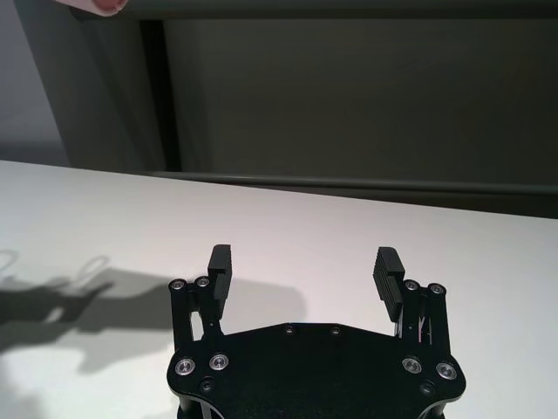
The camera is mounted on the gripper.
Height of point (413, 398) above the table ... 12.2 cm
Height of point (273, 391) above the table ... 12.4 cm
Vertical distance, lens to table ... 21.7 cm
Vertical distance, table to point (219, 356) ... 12.3 cm
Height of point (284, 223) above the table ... 0.0 cm
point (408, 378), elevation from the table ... 12.3 cm
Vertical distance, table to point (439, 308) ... 11.5 cm
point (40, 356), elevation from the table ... 0.0 cm
